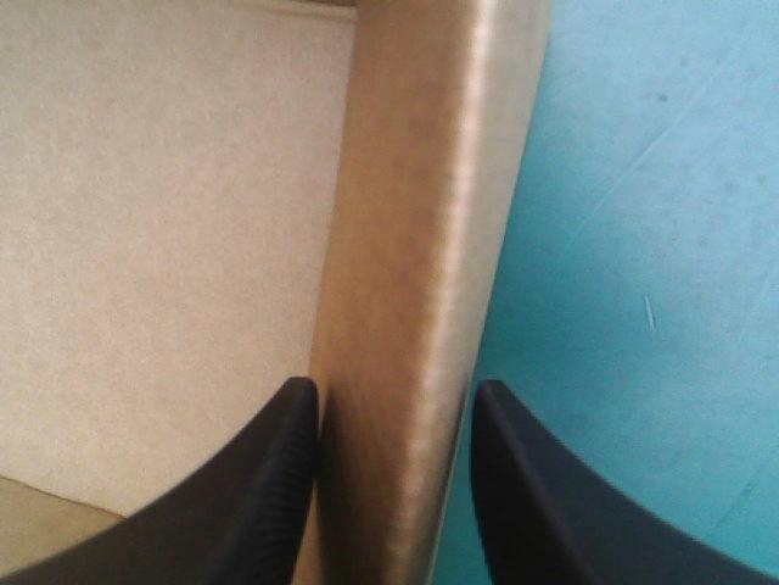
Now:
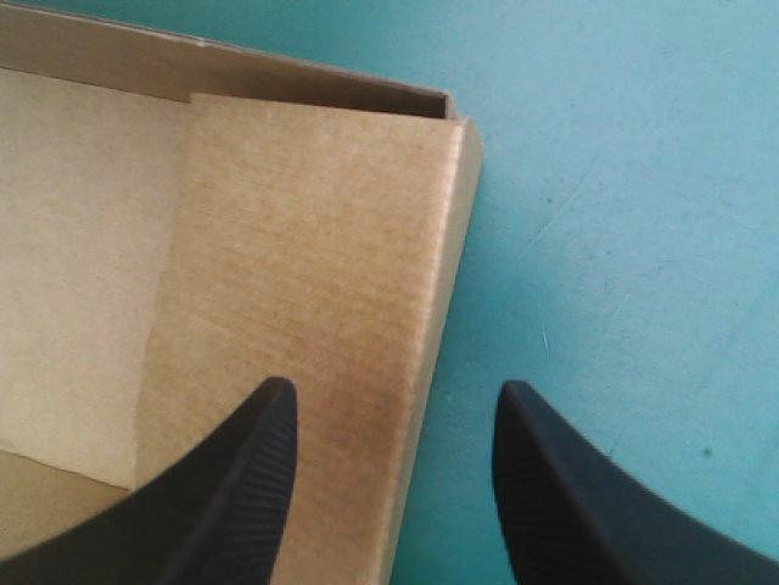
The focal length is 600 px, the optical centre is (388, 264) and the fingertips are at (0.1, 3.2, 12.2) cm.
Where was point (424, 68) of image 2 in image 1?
out of view
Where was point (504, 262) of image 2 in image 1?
[587, 199]
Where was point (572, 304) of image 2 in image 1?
[696, 262]
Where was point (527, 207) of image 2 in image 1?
[624, 110]
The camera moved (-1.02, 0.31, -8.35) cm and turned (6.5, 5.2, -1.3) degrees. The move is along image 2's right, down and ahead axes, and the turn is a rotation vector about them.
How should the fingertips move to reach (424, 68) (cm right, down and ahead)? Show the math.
In image 1: out of view, so can't triangulate
Depth ≈ 25.4 cm
Right of the camera = (x − centre x) × depth / focal length = (424 − 388) × 25.4 / 600 = 1.5 cm
Down from the camera = (y − centre y) × depth / focal length = (68 − 264) × 25.4 / 600 = -8.3 cm
From the fingertips = (right, down, depth) − fingertips = (1.5, -8.3, 25.4) − (0.1, 3.2, 12.2) = (1.4, -11.5, 13.2) cm
Would the fingertips close on that exact spot? no
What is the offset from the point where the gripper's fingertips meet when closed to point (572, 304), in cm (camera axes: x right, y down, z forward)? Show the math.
In image 1: (696, 262)
Lens distortion: small
With the camera's turn undone = (696, 262) rotated by (-6.5, -5.2, 1.3) degrees = (631, 335)
Parallax in x = 631 − 572 = 59 px
Pixels from centre = 631 − 388 = 243 px
Depth = (focal length × move right − pixels from centre × move ahead) / parallax = (600 × (-1.02) − 243 × (-8.35)) / 59 = (-612 − (-2029.05)) / 59 = 1417.05 / 59 = 24.0 cm
Right of the camera = (x − centre x) × depth / focal length = (572 − 388) × 24.0 / 600 = 7.4 cm
Down from the camera = (y − centre y) × depth / focal length = (304 − 264) × 24.0 / 600 = 1.6 cm
From the fingertips = (right, down, depth) − fingertips = (7.4, 1.6, 24.0) − (0.1, 3.2, 12.2) = (7.3, -1.6, 11.8) cm
Would the fingertips close on that exact spot? no
